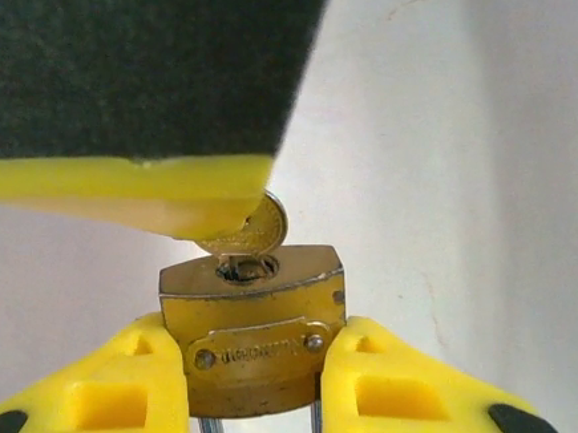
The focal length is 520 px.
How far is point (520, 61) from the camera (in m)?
0.137
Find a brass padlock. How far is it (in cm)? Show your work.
Pixel: (253, 322)
Edge pixels: (178, 343), (345, 321)
Span in the image = √((345 - 178)² + (343 - 321)²) = 168 px
Physical span ≈ 2.7 cm
Depth = focal length · physical span / span in the image = 520 · 2.7 / 168 = 8.4 cm
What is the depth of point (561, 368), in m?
0.137
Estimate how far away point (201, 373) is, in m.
0.076
